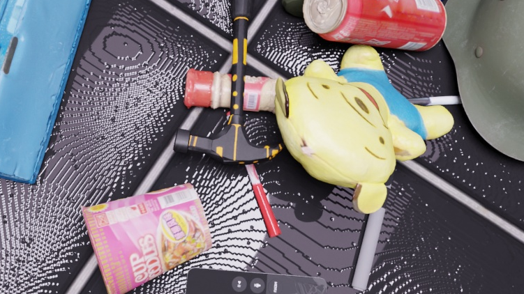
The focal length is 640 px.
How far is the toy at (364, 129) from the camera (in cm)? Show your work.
Opposite edges: (277, 79), (389, 178)
Actual size ≈ 14.8 cm
Size in the image = √((389 - 277)² + (178 - 79)²) = 149 px
Depth = focal length × actual size / size in the image = 640 × 14.8 / 149 = 63.6 cm
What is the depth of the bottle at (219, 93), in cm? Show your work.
Opposite edges: (185, 88), (275, 93)
Actual size ≈ 9.8 cm
Size in the image = √((275 - 185)² + (93 - 88)²) = 90 px
Depth = focal length × actual size / size in the image = 640 × 9.8 / 90 = 69.7 cm
